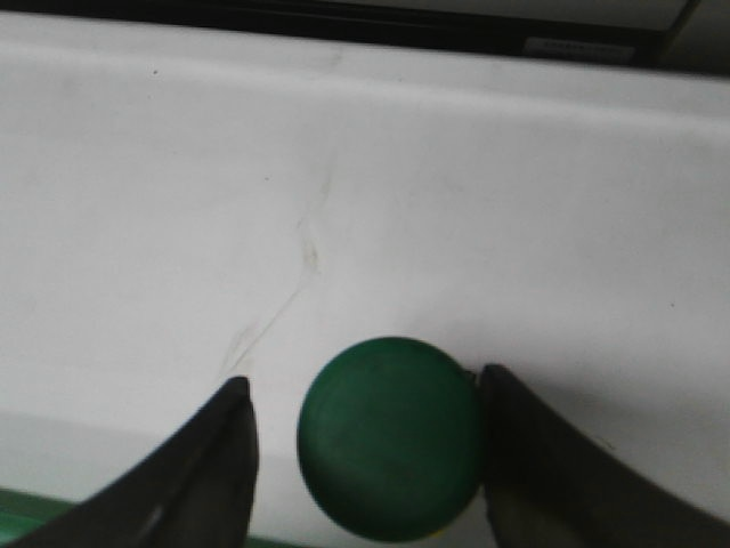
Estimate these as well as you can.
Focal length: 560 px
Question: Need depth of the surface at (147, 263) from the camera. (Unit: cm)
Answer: ~19.6 cm

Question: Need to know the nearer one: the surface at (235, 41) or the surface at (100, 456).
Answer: the surface at (100, 456)

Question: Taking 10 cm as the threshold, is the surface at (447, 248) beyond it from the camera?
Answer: yes

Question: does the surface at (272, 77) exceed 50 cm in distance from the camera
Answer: no

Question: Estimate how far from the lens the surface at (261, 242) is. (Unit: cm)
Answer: ~19.4 cm

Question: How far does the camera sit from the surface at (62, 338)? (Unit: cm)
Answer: ~19.1 cm

